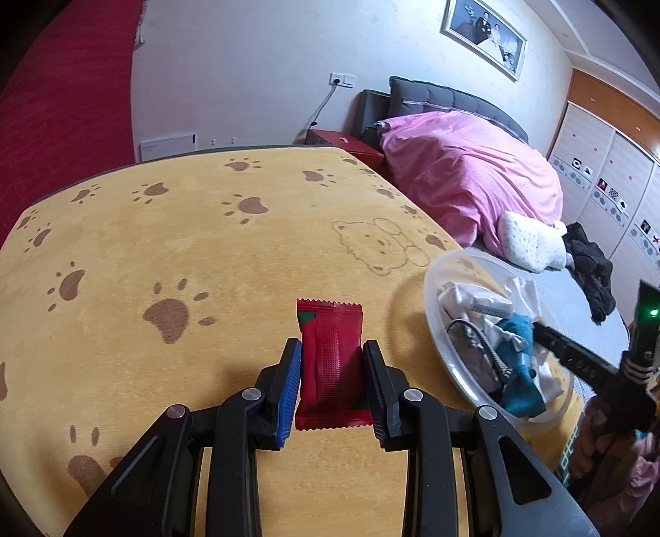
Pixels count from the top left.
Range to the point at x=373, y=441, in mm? 148
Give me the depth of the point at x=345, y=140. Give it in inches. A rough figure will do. 54
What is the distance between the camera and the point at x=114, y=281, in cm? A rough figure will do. 18
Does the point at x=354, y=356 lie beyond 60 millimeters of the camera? Yes
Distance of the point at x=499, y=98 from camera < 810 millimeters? No
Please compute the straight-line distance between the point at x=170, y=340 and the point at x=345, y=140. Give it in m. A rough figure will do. 1.51
